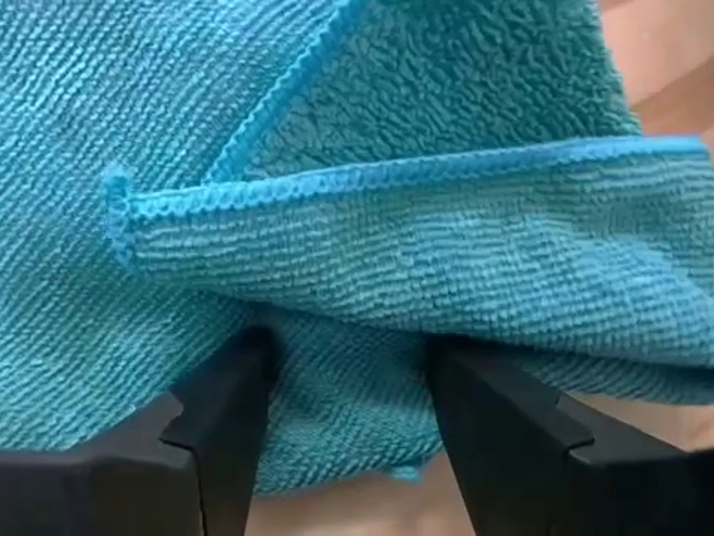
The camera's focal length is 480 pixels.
Question: Find a blue towel. Give the pixel, then the depth in cm. If something is missing from the image, reply "skip".
Answer: column 344, row 371, 10 cm

